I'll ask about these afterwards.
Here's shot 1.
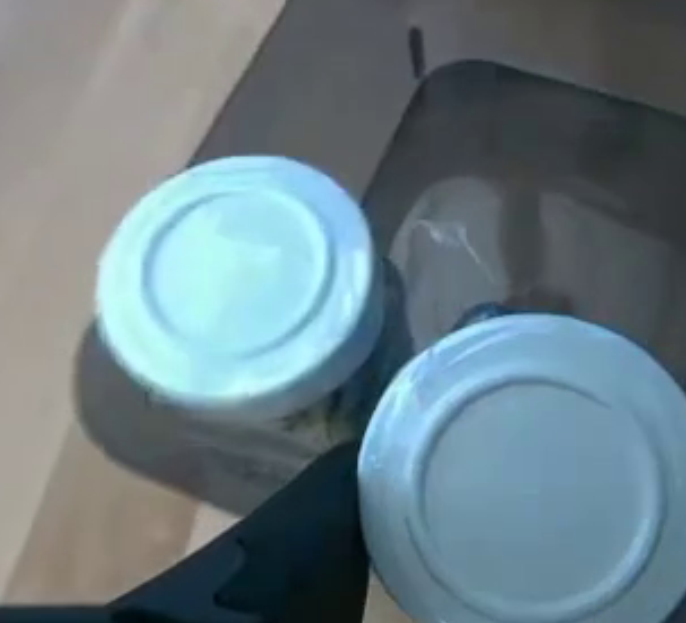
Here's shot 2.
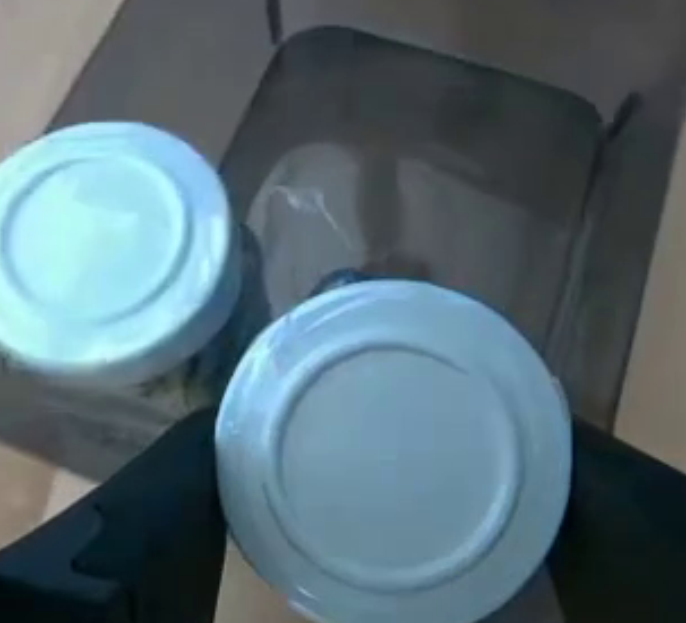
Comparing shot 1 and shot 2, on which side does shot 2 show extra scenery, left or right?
right
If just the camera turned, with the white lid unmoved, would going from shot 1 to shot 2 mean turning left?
no
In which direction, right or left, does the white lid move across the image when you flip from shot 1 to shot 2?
left
